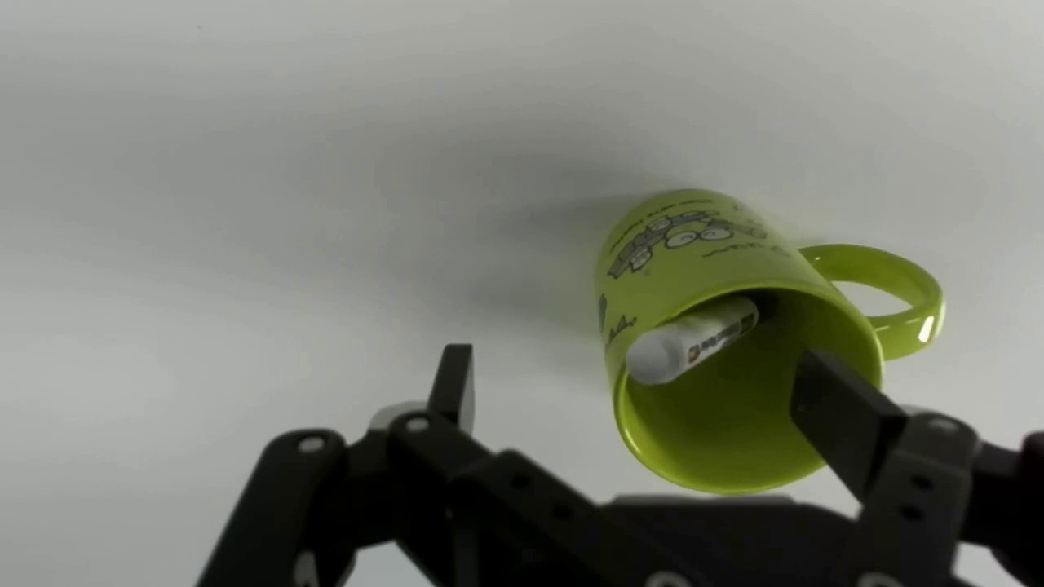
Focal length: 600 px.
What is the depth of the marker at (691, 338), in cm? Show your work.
Real span: about 1.5 cm
Edges: (681, 316), (702, 361)
Span in pixels = sqrt((702 - 681)^2 + (361 - 316)^2) = 50 px
Depth = focal length * real span / span in pixels = 600 * 1.5 / 50 = 18.0 cm
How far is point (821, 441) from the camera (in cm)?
14.6
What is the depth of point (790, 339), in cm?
23.7
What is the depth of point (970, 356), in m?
0.29
